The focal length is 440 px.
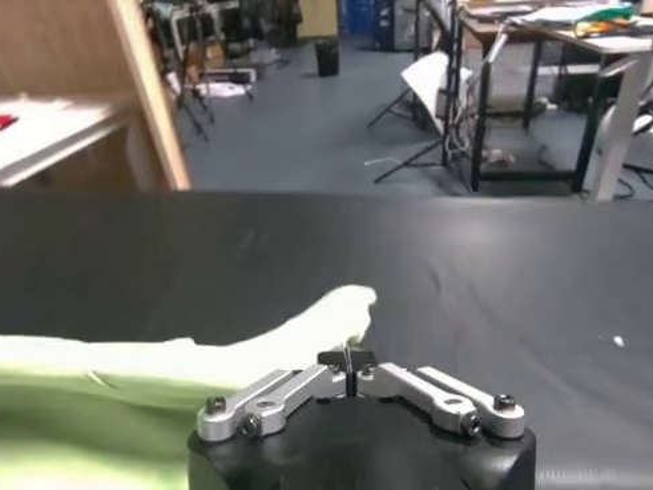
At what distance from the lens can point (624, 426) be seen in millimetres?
254

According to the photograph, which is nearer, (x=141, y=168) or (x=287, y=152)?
(x=141, y=168)

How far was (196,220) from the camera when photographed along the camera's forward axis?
0.506 m

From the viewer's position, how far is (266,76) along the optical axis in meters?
4.946

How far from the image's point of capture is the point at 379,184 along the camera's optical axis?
7.825 feet

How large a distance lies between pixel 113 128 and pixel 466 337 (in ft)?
3.491

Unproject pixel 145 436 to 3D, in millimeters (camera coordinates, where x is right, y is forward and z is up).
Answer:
(-102, 244, -108)

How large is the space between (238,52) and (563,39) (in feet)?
16.036

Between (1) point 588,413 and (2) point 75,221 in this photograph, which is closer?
(1) point 588,413

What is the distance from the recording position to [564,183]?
88.62 inches

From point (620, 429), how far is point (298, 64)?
562.4 cm

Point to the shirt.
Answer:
[97, 373]

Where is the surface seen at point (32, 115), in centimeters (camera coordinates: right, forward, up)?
(-68.3, 101.0, 30.1)

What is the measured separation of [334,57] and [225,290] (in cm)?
487.2

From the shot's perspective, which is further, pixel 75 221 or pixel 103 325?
pixel 75 221

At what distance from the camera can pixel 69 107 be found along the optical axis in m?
1.067

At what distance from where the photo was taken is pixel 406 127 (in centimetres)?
318.0

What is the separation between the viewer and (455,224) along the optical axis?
0.454 meters
